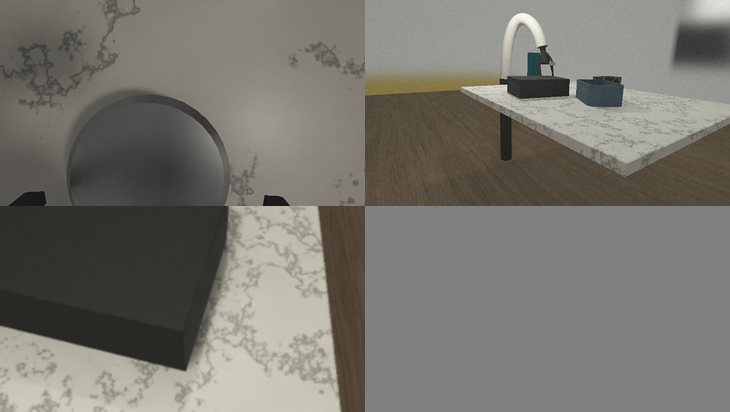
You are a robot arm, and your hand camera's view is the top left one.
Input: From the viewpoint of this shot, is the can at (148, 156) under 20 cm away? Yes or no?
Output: Yes.
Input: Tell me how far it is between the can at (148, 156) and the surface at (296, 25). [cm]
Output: 12.7 cm.
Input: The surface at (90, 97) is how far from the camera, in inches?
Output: 5.2 in.
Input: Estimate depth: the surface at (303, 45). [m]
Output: 0.132 m.
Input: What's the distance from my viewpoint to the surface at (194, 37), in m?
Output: 0.132 m.
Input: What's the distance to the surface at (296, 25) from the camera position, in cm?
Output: 13.2 cm.
